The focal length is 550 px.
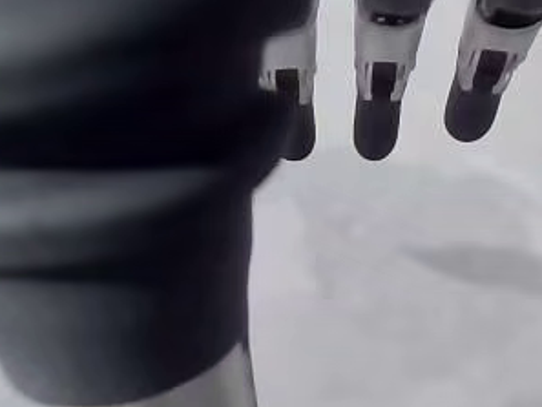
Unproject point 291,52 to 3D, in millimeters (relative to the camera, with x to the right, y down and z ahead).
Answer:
(5, -33, 128)

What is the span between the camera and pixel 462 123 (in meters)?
0.161

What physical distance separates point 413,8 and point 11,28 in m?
0.094

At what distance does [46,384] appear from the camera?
0.057m

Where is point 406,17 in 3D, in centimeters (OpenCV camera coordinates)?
(2.9, -3.9, 12.3)

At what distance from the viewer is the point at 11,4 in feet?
0.142

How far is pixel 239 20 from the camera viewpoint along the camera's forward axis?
4.9 centimetres

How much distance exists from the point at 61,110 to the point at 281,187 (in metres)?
0.155

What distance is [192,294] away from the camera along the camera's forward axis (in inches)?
2.17

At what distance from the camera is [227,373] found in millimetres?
64

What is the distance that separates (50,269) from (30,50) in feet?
0.058

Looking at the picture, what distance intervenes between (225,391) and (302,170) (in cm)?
14.4

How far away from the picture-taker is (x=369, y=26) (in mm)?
130

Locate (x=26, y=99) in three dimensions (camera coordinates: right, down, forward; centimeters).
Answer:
(-1.8, -0.8, 4.4)

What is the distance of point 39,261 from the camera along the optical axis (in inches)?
1.91

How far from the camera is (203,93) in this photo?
0.162 feet

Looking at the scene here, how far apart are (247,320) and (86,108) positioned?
0.035m
